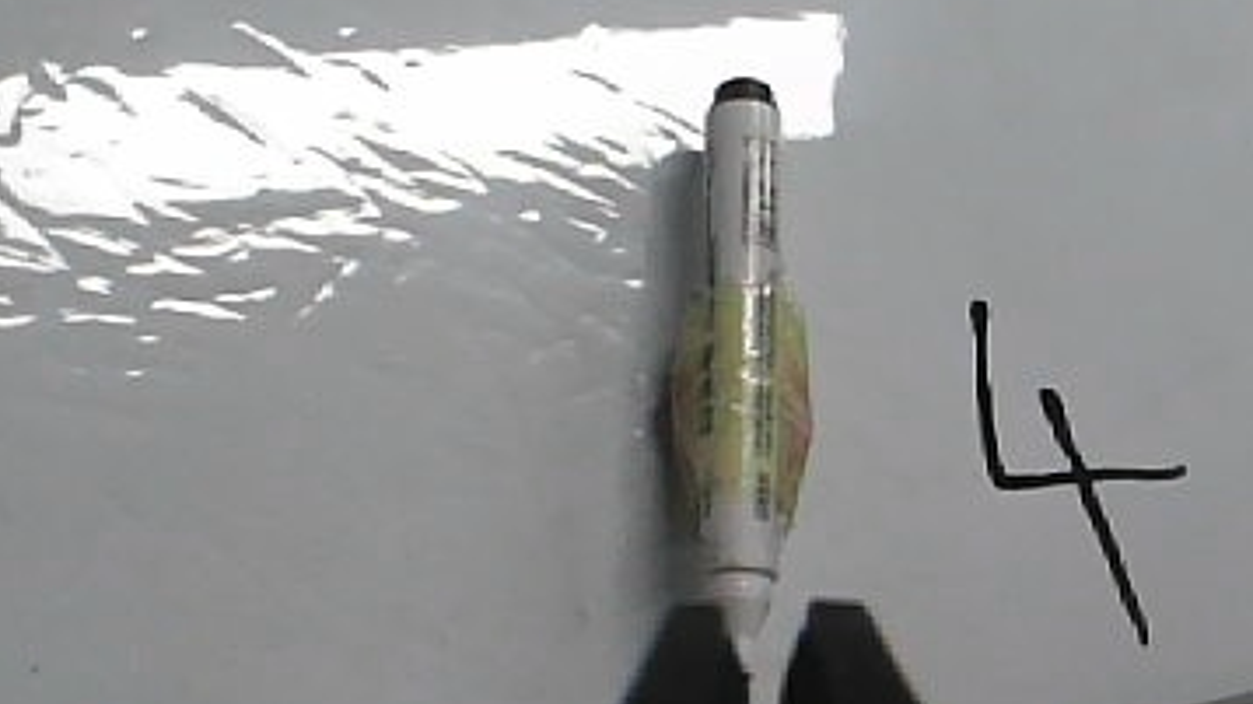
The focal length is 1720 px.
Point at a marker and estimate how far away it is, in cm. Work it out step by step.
Position in the image: (743, 359)
Edges: (673, 373), (806, 373)
Span in the image = 806 - 673 = 133 px
Real span ≈ 2.6 cm
Distance = focal length · real span / span in the image = 1720 · 2.6 / 133 = 33.6 cm
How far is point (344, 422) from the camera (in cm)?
31.6
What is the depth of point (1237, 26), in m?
0.45
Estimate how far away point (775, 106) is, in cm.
35.4
